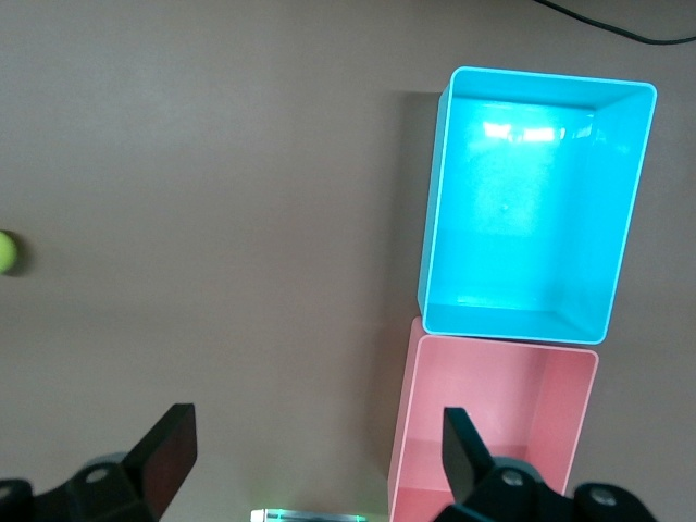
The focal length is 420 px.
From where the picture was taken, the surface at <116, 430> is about 66.9 centimeters away.
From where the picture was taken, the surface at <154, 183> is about 58.9 centimeters away.
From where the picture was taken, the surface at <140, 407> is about 66.1 centimeters away.
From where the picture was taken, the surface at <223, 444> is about 67.7 centimeters away.
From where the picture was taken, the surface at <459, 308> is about 62.5 centimeters away.
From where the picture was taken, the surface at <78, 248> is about 60.7 centimeters away.
